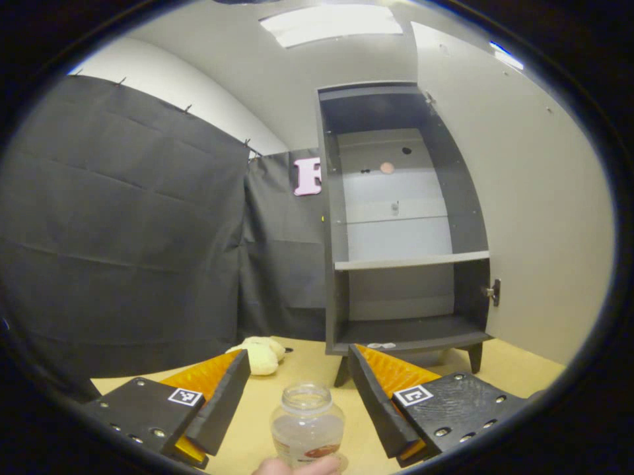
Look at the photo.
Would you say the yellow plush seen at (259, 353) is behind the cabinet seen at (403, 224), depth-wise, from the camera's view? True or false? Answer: False.
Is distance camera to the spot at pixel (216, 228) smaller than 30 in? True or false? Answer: False.
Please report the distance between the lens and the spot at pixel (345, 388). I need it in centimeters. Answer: 34.2
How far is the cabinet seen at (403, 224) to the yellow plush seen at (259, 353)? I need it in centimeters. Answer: 56.4
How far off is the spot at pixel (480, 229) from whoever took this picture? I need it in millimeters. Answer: 369
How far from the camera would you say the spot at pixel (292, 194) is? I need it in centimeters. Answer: 112.3
